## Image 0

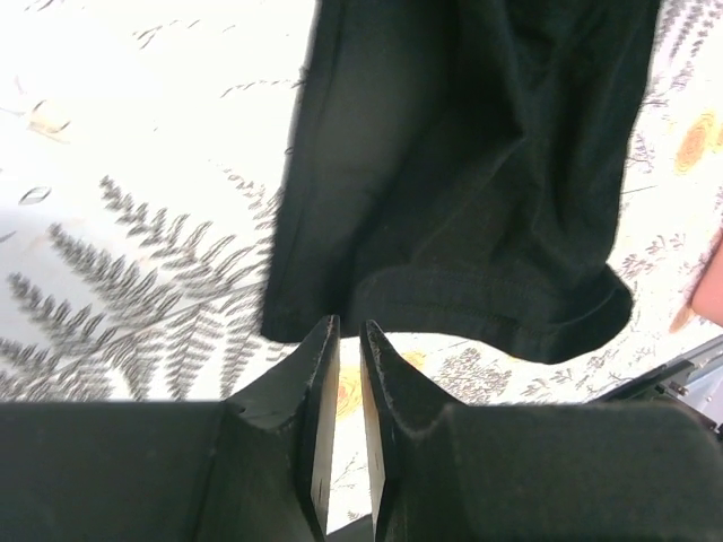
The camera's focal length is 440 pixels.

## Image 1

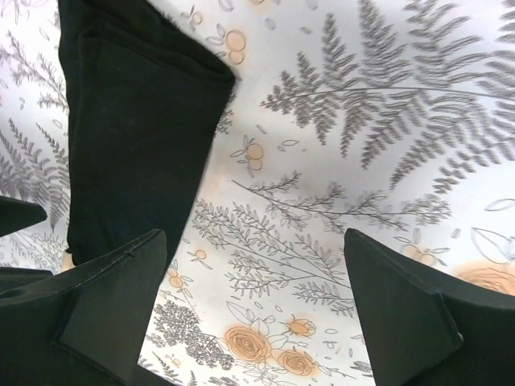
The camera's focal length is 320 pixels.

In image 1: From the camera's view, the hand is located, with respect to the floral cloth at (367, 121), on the left.
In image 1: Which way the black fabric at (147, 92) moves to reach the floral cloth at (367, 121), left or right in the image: right.
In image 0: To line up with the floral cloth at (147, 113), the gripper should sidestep left.
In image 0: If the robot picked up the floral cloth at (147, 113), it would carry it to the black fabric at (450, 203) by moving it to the right in the frame.
